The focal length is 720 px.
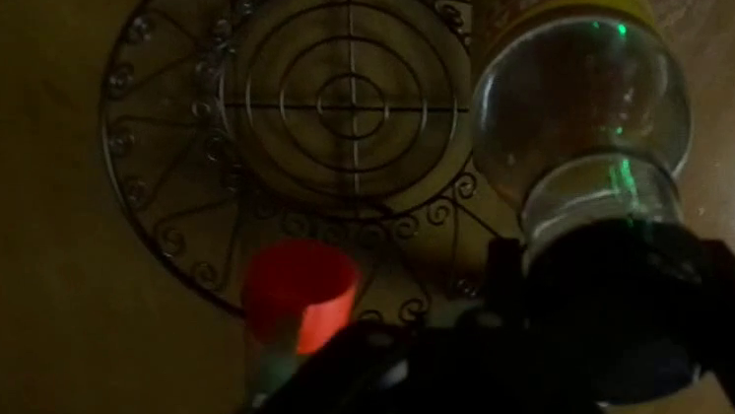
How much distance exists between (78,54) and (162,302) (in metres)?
0.233

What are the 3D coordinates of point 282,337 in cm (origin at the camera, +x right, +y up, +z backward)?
(-3.7, -5.8, -32.8)

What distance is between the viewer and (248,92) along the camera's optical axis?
579 millimetres

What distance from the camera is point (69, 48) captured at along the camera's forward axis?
1.914 feet

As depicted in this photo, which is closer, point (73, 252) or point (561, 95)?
point (561, 95)

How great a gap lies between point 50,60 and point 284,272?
33.2cm

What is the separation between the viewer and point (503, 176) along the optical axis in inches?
7.37

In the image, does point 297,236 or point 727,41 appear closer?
point 727,41

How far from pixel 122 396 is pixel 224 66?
37.4 cm

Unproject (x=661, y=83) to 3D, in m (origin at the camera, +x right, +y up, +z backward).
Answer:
(0.074, 0.031, -0.174)

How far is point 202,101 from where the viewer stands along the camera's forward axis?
1.930ft

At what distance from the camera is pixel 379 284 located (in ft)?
2.144

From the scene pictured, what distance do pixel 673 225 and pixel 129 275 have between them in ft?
2.001

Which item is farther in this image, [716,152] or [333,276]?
[716,152]

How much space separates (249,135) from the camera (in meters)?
0.600

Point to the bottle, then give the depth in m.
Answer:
(584, 89), 0.174 m

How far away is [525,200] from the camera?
0.171 metres

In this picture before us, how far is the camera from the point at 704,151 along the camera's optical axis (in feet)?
1.899
